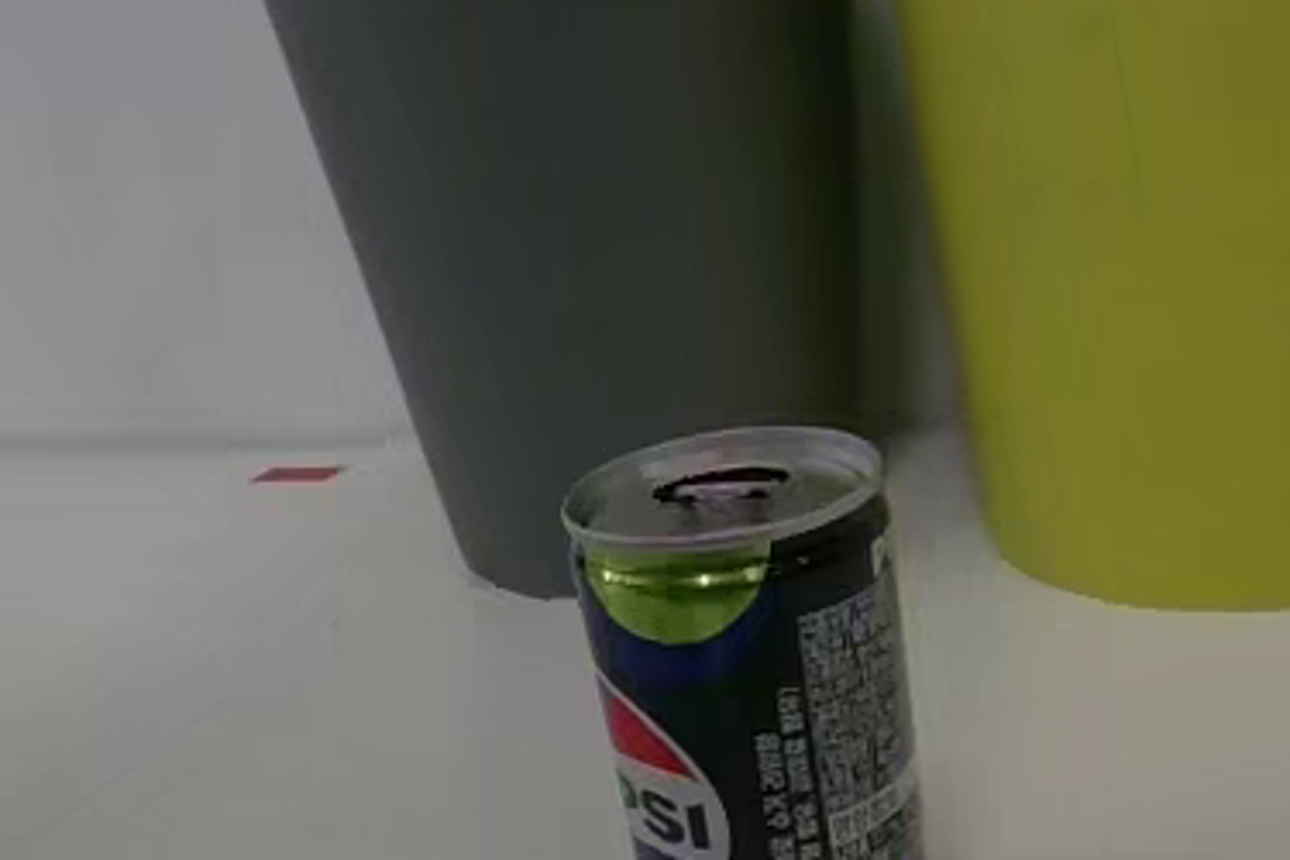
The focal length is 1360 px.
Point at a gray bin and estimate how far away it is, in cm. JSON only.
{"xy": [576, 139], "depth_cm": 37.9}
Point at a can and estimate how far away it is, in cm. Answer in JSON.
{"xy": [748, 651], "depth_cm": 20.2}
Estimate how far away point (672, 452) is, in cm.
23.4
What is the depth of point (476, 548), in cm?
47.1
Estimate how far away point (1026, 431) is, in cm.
39.8
